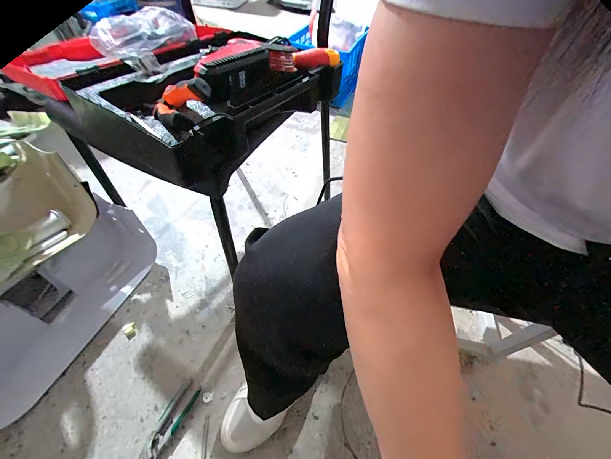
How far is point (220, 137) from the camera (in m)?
0.39
